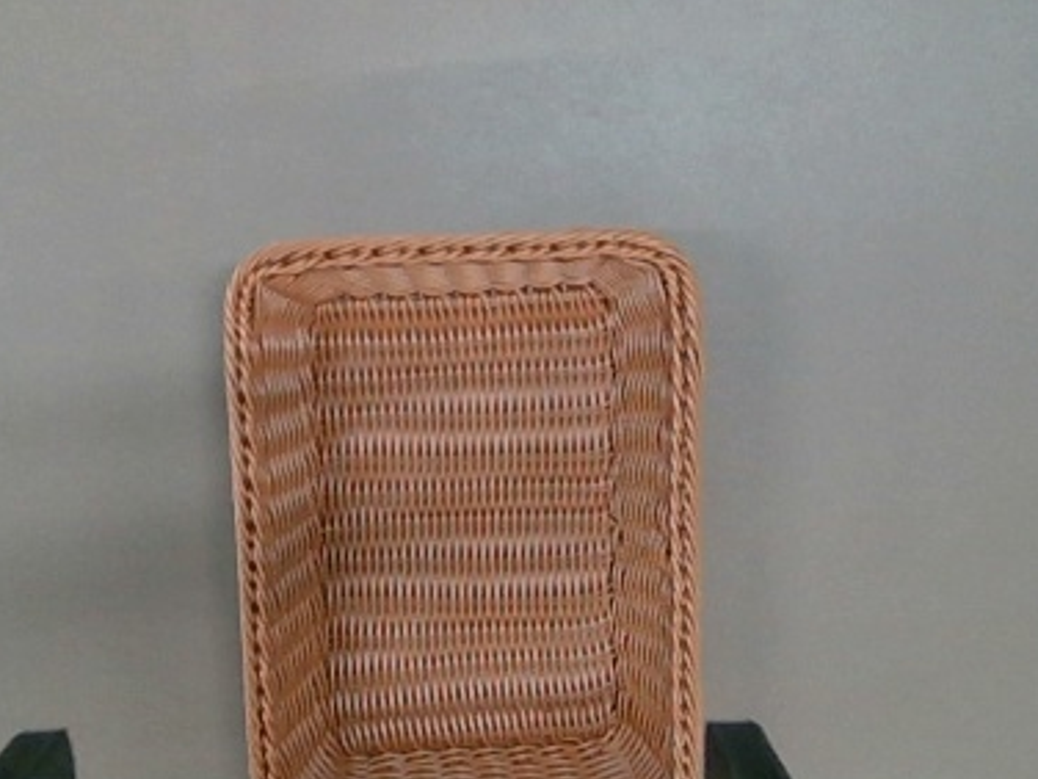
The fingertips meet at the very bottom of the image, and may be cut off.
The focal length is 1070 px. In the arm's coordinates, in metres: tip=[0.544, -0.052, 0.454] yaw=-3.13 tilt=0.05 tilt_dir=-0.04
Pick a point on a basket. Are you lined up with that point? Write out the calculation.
Basket: at (465, 407)
Going straight down, the gripper lands at: (473, 371)
Offset right in the image ≈ -0.005 m
Offset up in the image ≈ -0.021 m
Image right, in the arm's axes = (cos(yaw), sin(yaw)) = (cos(-3.13), sin(-3.13)) = (-1.000, -0.012)
Image up, in the arm's axes = (-sin(yaw), cos(yaw)) = (0.012, -1.000)
Move = offset right · image right + offset up · image up = -0.005 · (-1.000, -0.012) + (-0.021) · (0.012, -1.000) = (0.005, 0.021) m
Goal = tip + move = (0.544, -0.052) + (0.005, 0.021) = (0.549, -0.031) m
Length of the move = √(0.005² + 0.021²) = 0.022 m
Lined up (within 0.02 m)? 0.022 ≥ 0.02, so no
